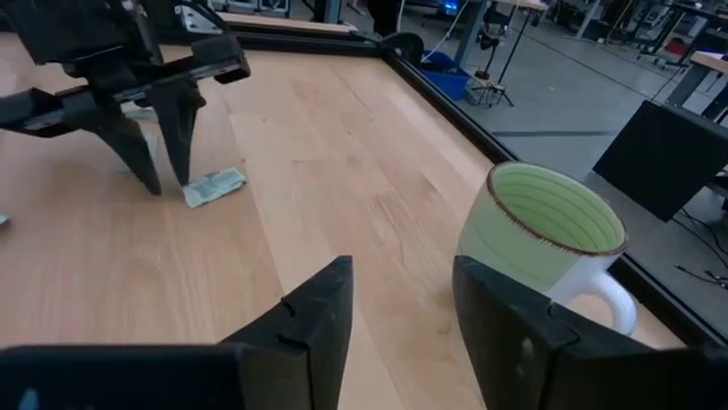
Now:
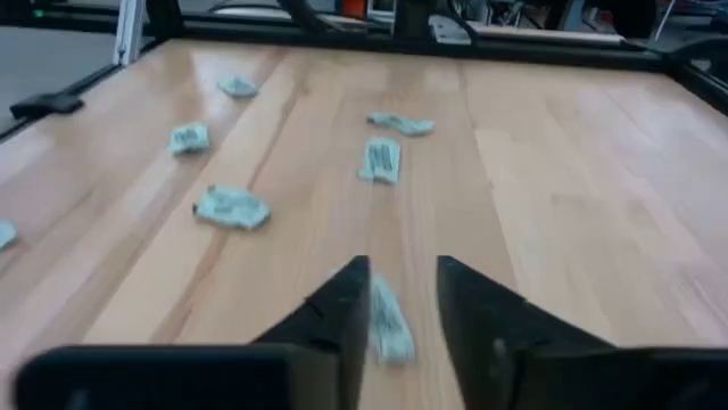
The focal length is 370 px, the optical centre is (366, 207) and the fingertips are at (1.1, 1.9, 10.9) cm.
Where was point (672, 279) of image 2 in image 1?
[370, 205]
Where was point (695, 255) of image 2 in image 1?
[385, 187]
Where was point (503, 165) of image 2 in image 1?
[254, 142]
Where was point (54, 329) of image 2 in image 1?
out of view
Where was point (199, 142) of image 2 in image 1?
out of view
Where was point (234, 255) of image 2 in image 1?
out of view
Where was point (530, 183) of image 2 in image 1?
[276, 154]
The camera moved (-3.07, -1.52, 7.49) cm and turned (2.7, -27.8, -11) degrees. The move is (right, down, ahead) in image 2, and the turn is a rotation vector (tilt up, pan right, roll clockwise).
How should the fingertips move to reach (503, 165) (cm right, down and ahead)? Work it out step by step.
Same point in image 1: (254, 142)
Lens distortion: small
With the camera's turn undone = (254, 142) rotated by (-2.7, 27.8, 11) degrees = (449, 159)
Parallax in x = 449 - 503 = -54 px
Pixels from centre = 449 - 366 = 83 px
Depth = (focal length * move right - pixels from centre * move ahead) / parallax = (370 * (-3.07) - 83 * 7.49) / (-54) = (-1135.9 - 621.67) / (-54) = -1757.57 / (-54) = 32.5 cm
Right of the camera = (x - centre x) * depth / focal length = (503 - 366) * 32.5 / 370 = 12.0 cm
Down from the camera = (y - centre y) * depth / focal length = (165 - 207) * 32.5 / 370 = -3.7 cm
Offset = (right, down, depth) - fingertips = (12.0, -3.7, 32.5) - (1.1, 1.9, 10.9) = (10.9, -5.6, 21.6) cm
Between the fingers? no
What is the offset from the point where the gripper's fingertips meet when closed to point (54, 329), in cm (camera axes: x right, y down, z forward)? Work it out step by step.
Same point in image 1: out of view, so can't triangulate
Depth ≈ 18.7 cm
Right of the camera ≈ -16.0 cm
Down from the camera ≈ 6.3 cm
Offset = (right, down, depth) - fingertips = (-16.0, 6.3, 18.7) - (1.1, 1.9, 10.9) = (-17.1, 4.4, 7.8) cm
Between the fingers? no
